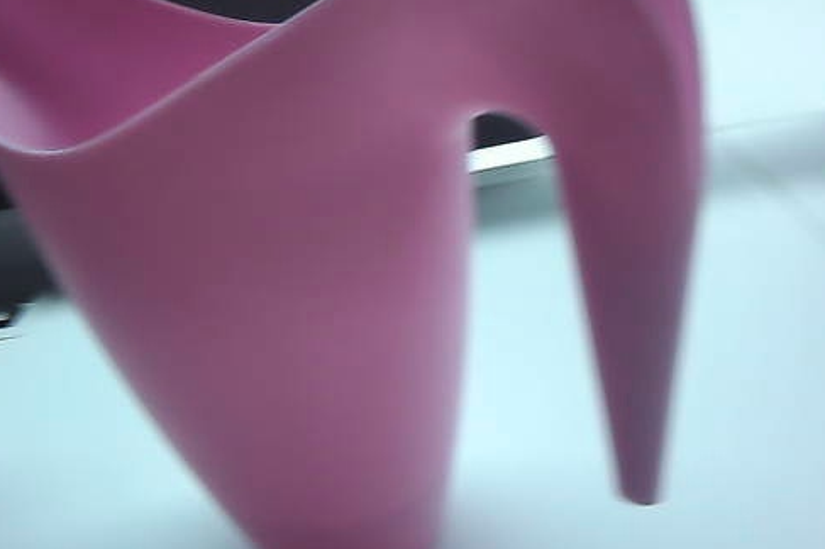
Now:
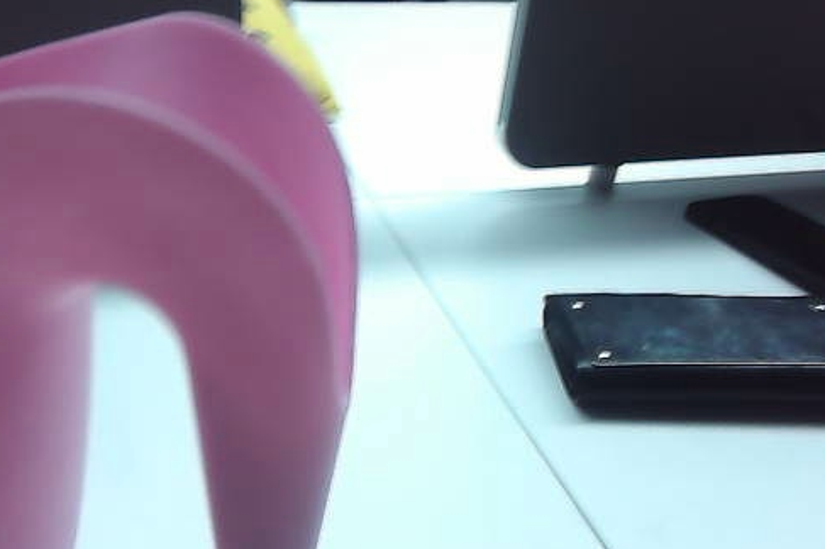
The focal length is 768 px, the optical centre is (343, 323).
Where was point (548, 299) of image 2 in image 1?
out of view
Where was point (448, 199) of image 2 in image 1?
[803, 119]
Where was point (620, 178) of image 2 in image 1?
out of view
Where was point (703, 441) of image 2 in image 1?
out of view
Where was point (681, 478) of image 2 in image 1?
out of view
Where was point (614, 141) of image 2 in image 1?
out of view
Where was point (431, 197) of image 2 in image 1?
[782, 120]
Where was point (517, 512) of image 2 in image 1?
out of view
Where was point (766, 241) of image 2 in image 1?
out of view
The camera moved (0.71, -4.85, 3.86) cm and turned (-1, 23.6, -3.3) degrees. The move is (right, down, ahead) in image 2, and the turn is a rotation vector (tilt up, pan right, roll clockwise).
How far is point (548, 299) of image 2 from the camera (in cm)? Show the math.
Match in image 1: out of view, so can't triangulate
Depth ≈ 43.9 cm
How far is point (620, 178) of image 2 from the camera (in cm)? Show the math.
Match in image 1: out of view, so can't triangulate
Depth ≈ 66.4 cm
